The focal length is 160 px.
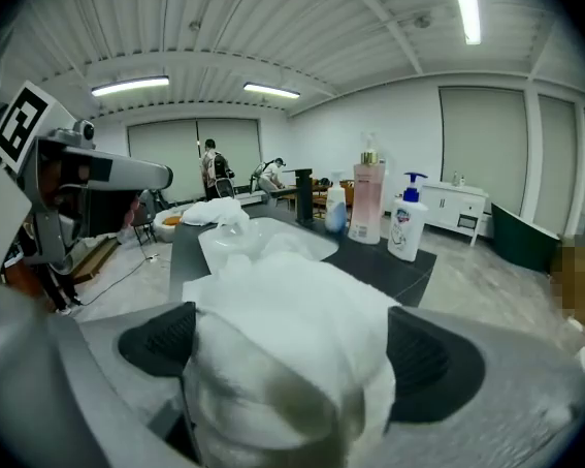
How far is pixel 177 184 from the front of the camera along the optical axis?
128.77 inches

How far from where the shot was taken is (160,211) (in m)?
3.057

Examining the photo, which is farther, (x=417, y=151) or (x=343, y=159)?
(x=343, y=159)

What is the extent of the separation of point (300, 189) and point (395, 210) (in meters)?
0.289

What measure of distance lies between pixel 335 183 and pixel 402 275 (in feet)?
0.870

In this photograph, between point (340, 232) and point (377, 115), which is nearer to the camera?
point (340, 232)

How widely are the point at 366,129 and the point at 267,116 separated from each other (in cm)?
283.4

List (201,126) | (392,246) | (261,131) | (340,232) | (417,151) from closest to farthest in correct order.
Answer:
(392,246), (340,232), (417,151), (201,126), (261,131)

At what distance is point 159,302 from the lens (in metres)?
1.083

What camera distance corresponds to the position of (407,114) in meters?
2.040

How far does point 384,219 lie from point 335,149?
2.018m

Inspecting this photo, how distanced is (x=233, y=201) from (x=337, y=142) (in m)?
3.693

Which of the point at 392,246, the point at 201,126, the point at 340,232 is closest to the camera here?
the point at 392,246

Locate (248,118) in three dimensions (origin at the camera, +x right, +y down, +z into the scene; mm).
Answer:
(-1212, -3219, 3651)

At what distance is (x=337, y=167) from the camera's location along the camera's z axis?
3.587 metres

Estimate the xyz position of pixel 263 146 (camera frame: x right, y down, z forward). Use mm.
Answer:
(-825, -2552, 4133)

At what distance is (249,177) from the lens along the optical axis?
436.5cm

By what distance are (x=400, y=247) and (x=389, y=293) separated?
0.115 metres

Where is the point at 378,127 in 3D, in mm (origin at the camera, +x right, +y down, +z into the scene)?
(1724, -2100, 2545)

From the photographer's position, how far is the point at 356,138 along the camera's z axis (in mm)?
2982

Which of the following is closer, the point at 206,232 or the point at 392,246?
the point at 392,246

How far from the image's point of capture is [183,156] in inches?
123.56

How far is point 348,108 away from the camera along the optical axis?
2841 millimetres
